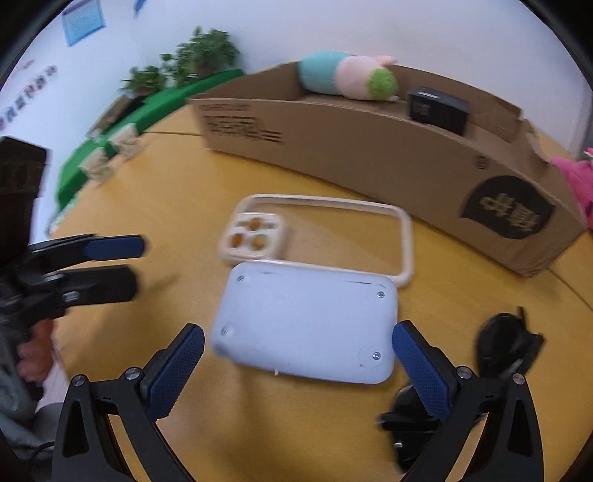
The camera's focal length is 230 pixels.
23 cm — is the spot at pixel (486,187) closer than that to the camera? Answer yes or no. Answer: yes
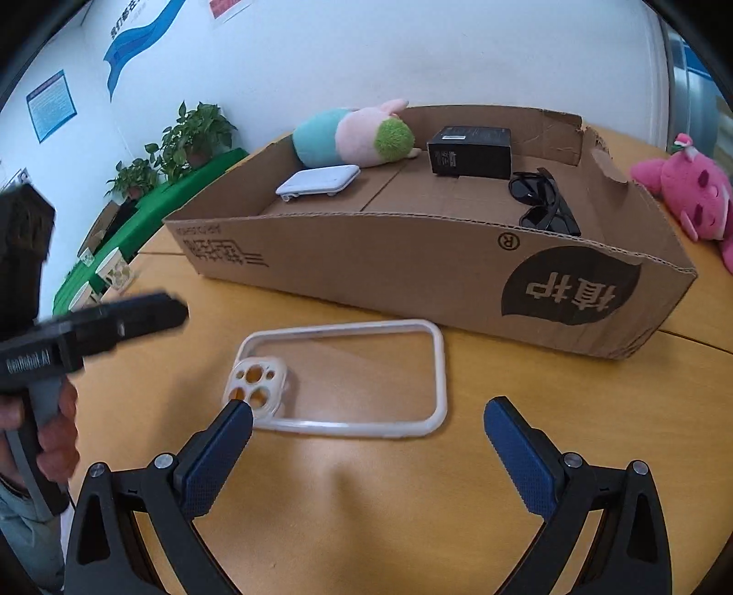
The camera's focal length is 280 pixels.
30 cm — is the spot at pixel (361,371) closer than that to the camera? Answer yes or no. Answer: yes
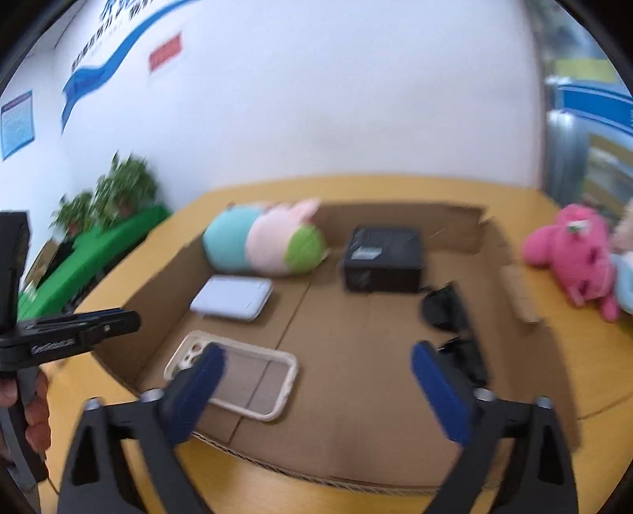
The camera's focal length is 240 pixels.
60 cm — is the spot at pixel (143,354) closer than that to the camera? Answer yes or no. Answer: yes
